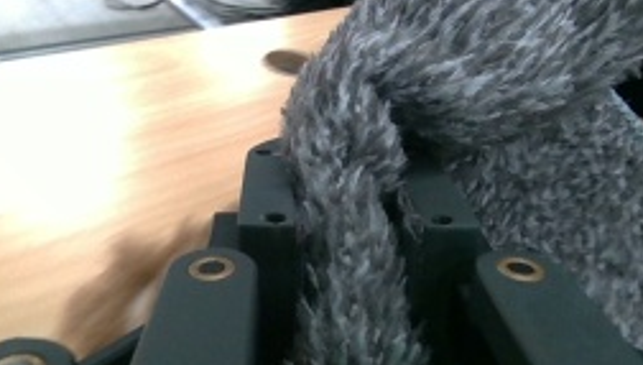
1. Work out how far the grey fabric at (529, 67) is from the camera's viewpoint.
about 10.2 centimeters
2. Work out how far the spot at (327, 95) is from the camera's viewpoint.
about 9.6 centimeters
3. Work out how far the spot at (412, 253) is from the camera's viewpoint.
about 8.5 centimeters
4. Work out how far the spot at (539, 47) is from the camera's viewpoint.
about 10.3 centimeters
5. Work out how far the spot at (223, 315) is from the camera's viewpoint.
about 6.5 centimeters
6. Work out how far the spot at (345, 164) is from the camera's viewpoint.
about 9.2 centimeters
